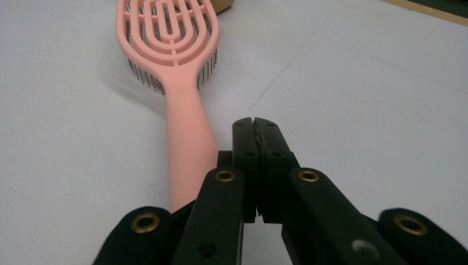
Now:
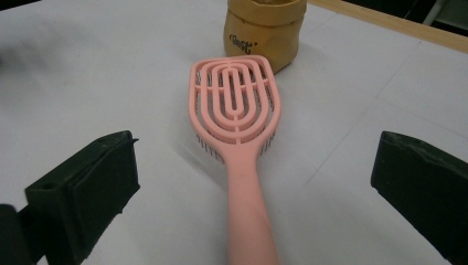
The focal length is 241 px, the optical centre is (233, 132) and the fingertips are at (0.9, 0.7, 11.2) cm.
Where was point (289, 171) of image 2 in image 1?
[234, 97]
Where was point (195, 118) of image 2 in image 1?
[127, 43]
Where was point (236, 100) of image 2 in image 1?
[171, 26]
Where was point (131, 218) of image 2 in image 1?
[54, 154]
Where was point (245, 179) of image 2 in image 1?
[184, 95]
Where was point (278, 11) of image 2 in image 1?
out of view
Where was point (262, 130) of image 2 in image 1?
[200, 52]
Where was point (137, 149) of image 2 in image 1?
[60, 88]
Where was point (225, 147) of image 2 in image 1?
[162, 69]
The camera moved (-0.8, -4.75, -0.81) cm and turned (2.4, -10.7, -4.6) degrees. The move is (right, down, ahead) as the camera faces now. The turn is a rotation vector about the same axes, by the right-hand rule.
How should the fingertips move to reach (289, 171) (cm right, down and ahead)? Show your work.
In image 1: (234, 97)
Lens distortion: small
With the camera's turn undone = (234, 97) rotated by (-2.4, 10.7, 4.6) degrees = (282, 109)
Parallax in y = 109 − 171 = -62 px
Pixels from centre = 109 − 132 = -23 px
Depth = (focal length × move down − pixels from centre × move ahead) ÷ parallax = (241 × (-4.75) − (-23) × (-0.81)) ÷ (-62) = (-1144.75 − 18.63) ÷ (-62) = -1163.38 ÷ (-62) = 18.8 cm
Right of the camera = (x − centre x) × depth ÷ focal length = (289 − 233) × 18.8 ÷ 241 = 4.4 cm
Down from the camera = (y − centre y) × depth ÷ focal length = (171 − 132) × 18.8 ÷ 241 = 3.0 cm
Offset = (right, down, depth) − fingertips = (4.4, 3.0, 18.8) − (0.9, 0.7, 11.2) = (3.5, 2.3, 7.6) cm
Between the fingers? no
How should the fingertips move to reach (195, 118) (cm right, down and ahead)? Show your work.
In image 1: (127, 43)
Lens distortion: small
With the camera's turn undone = (127, 43) rotated by (-2.4, 10.7, 4.6) degrees = (185, 53)
Parallax in y = 53 − 118 = -65 px
Pixels from centre = 53 − 132 = -79 px
Depth = (focal length × move down − pixels from centre × move ahead) ÷ parallax = (241 × (-4.75) − (-79) × (-0.81)) ÷ (-65) = (-1144.75 − 63.99) ÷ (-65) = -1208.74 ÷ (-65) = 18.6 cm
Right of the camera = (x − centre x) × depth ÷ focal length = (195 − 233) × 18.6 ÷ 241 = -2.9 cm
Down from the camera = (y − centre y) × depth ÷ focal length = (118 − 132) × 18.6 ÷ 241 = -1.1 cm
Offset = (right, down, depth) − fingertips = (-2.9, -1.1, 18.6) − (0.9, 0.7, 11.2) = (-3.8, -1.8, 7.4) cm
Between the fingers? no
